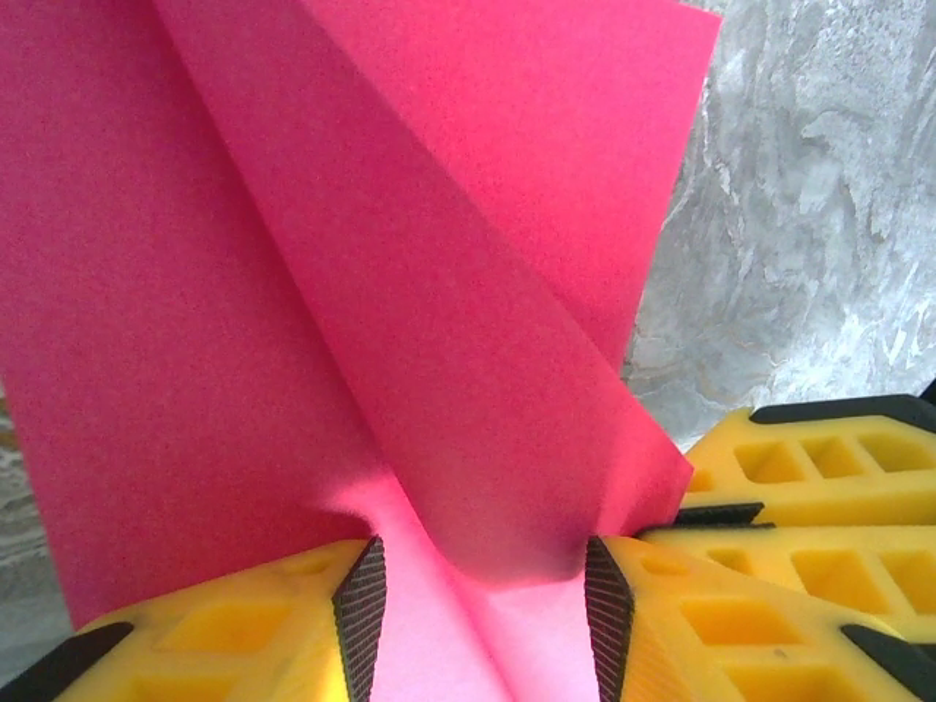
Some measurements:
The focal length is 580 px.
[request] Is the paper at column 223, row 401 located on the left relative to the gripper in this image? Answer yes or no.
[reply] yes
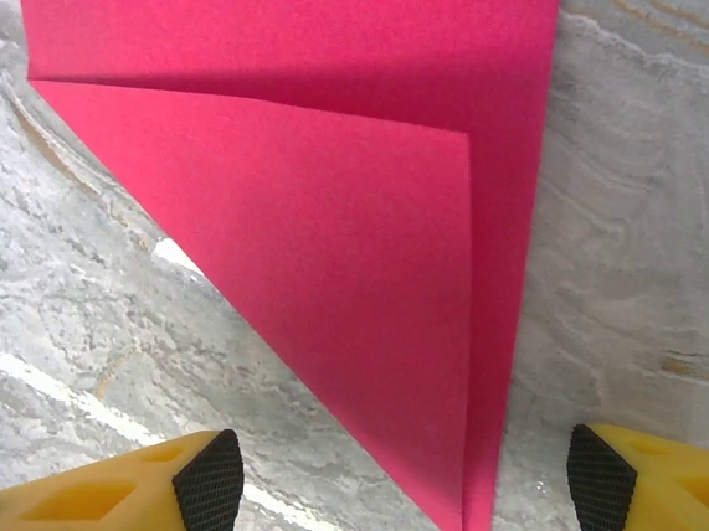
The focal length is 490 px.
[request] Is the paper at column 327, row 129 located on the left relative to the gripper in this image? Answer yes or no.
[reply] yes
